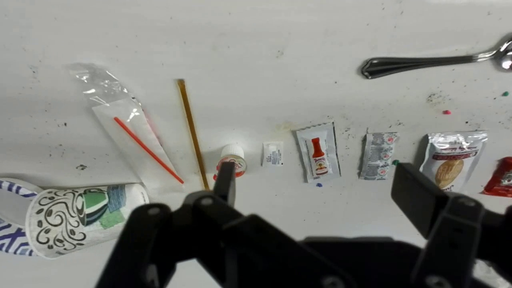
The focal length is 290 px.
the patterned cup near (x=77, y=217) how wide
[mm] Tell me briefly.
Just about 72 mm.
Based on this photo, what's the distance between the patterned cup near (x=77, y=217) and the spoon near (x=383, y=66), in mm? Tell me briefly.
Straight line: 379 mm.
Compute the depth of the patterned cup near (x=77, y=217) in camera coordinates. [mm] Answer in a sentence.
The depth is 346 mm.
